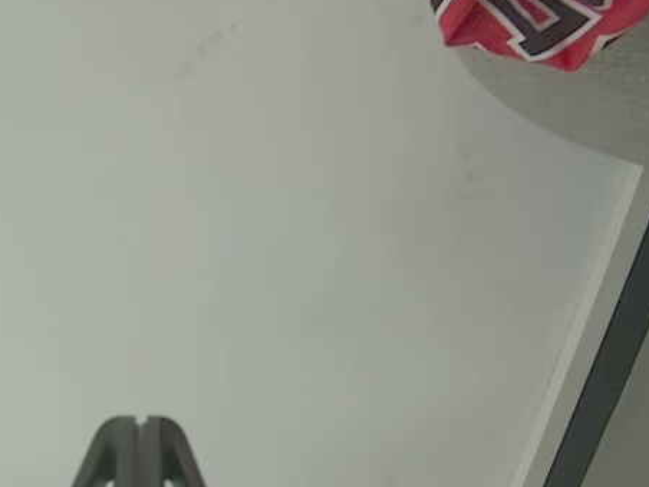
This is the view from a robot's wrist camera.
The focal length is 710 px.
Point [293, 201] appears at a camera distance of 23 inches.
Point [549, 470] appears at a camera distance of 28 inches.
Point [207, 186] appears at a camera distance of 22 inches.
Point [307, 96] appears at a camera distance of 22 inches.
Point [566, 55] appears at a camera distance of 11 inches.
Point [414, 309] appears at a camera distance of 25 inches.
